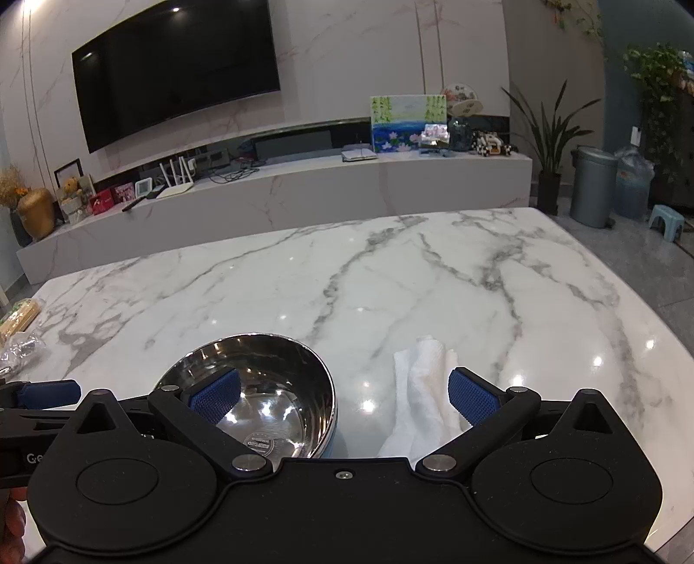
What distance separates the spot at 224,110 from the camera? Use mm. about 1347 mm
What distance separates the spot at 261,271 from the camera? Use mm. about 441 mm
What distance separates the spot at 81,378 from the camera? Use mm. about 288 mm
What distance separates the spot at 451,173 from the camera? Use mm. about 1309 mm
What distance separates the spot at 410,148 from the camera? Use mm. about 1445 mm
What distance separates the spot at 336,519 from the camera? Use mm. about 42 mm
